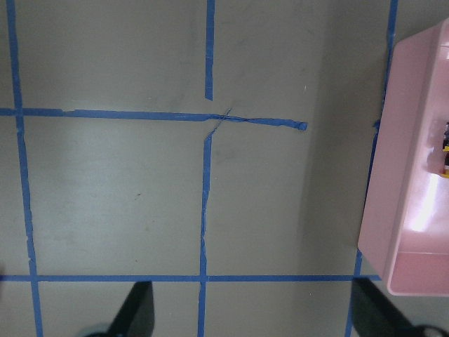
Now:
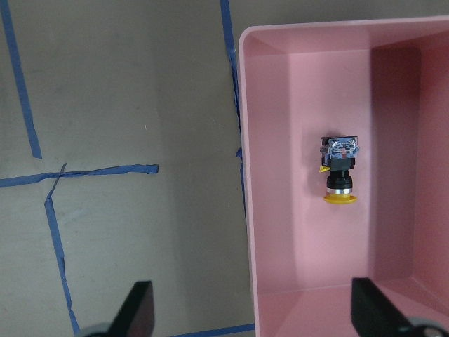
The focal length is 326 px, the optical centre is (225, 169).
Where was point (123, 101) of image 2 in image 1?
[292, 62]
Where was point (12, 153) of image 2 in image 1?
[188, 91]
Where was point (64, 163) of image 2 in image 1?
[230, 108]
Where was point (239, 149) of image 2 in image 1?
[377, 121]
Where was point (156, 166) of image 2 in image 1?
[306, 123]
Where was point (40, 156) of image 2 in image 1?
[211, 98]
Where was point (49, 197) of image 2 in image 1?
[210, 136]
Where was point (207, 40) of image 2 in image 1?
[374, 22]
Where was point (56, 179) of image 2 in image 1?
[220, 121]
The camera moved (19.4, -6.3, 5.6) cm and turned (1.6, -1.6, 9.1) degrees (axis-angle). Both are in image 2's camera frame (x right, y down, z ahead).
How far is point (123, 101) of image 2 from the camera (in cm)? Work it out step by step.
In image 1: (292, 62)
Lens distortion: small
With the camera's turn undone = (292, 62) rotated by (-1.6, 1.6, -9.1) degrees = (284, 62)
Shift in x = 284 - 123 = 161 px
Pixels from centre = 284 - 225 = 59 px
Depth = (focal length × move right - pixels from centre × move ahead) / shift = (326 × 19.4 - 59 × 5.6) / 161 = (6324.4 - 330.4) / 161 = 5994 / 161 = 37.2 cm
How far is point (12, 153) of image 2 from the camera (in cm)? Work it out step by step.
In image 1: (188, 91)
Lens distortion: small
With the camera's turn undone = (188, 91) rotated by (-1.6, 1.6, -9.1) degrees = (186, 107)
Shift in x = 186 - 12 = 174 px
Pixels from centre = 186 - 225 = -39 px
Depth = (focal length × move right - pixels from centre × move ahead) / shift = (326 × 19.4 - (-39) × 5.6) / 174 = (6324.4 - (-218.4)) / 174 = 6542.8 / 174 = 37.6 cm
